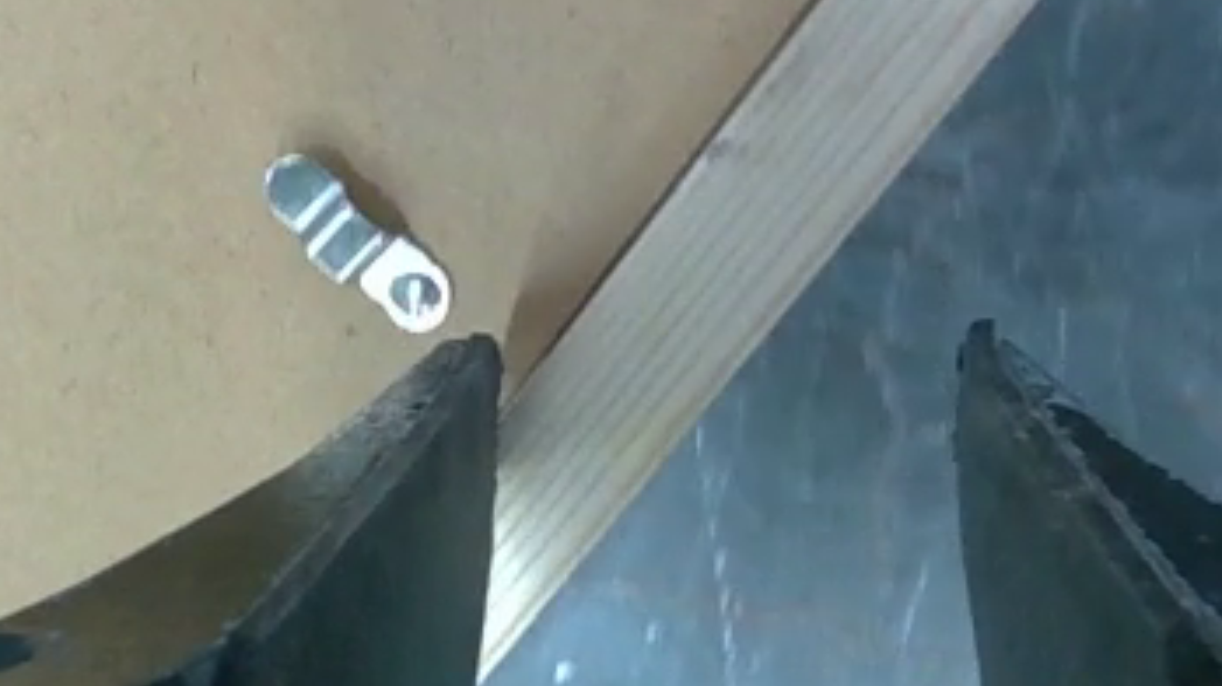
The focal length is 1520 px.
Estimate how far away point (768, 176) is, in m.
0.152
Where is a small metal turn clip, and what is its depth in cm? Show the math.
Location: (365, 257)
Endpoints: (267, 169), (442, 320)
Apparent size = sqrt((442 - 267)^2 + (320 - 169)^2) = 231 px
Real size: about 2.4 cm
Distance from the camera = focal length * real size / apparent size = 1520 * 2.4 / 231 = 15.8 cm
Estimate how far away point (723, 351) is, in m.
0.159
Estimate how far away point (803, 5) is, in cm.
14.8
